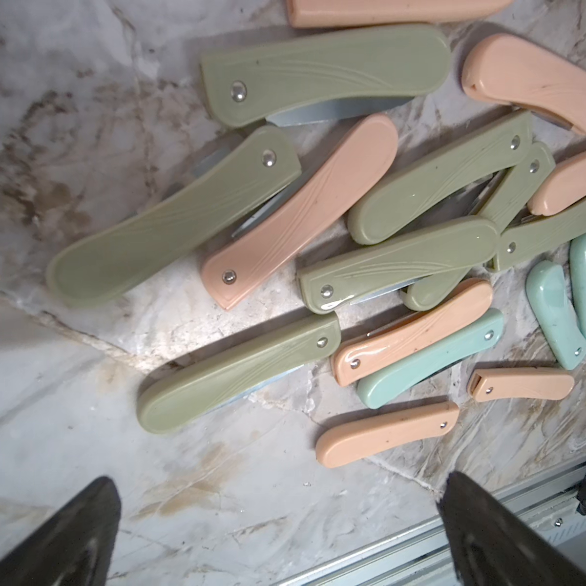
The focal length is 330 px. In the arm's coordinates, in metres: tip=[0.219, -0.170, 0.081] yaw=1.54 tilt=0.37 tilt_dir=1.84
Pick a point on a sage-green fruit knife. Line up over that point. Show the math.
Sage-green fruit knife: at (219, 379)
Spot straight below the gripper: (233, 378)
Error right in the picture ≈ -0.006 m
Error up in the picture ≈ 0.001 m
Picture right, in the arm's axes = (cos(yaw), sin(yaw)) = (cos(1.54), sin(1.54)) = (0.031, 1.000)
Picture up, in the arm's axes = (-sin(yaw), cos(yaw)) = (-1.000, 0.031)
Move = error right · picture right + error up · picture up = -0.006 · (0.031, 1.000) + 0.001 · (-1.000, 0.031) = (-0.001, -0.006) m
Goal = tip + move = (0.219, -0.170) + (-0.001, -0.006) = (0.218, -0.176) m
Length of the move = √((-0.001)² + (-0.006)²) = 0.006 m
Lined up already (within 0.02 m)? 0.006 < 0.02, so yes
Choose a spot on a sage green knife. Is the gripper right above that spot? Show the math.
Sage green knife: at (118, 257)
Spot straight below the gripper: (233, 378)
Error right in the picture ≈ -0.038 m
Error up in the picture ≈ 0.055 m
Picture right, in the arm's axes = (cos(yaw), sin(yaw)) = (cos(1.54), sin(1.54)) = (0.031, 1.000)
Picture up, in the arm's axes = (-sin(yaw), cos(yaw)) = (-1.000, 0.031)
Move = error right · picture right + error up · picture up = -0.038 · (0.031, 1.000) + 0.055 · (-1.000, 0.031) = (-0.056, -0.036) m
Goal = tip + move = (0.219, -0.170) + (-0.056, -0.036) = (0.163, -0.206) m
Length of the move = √((-0.056)² + (-0.036)²) = 0.067 m
Lined up (within 0.02 m)? 0.067 ≥ 0.02, so no
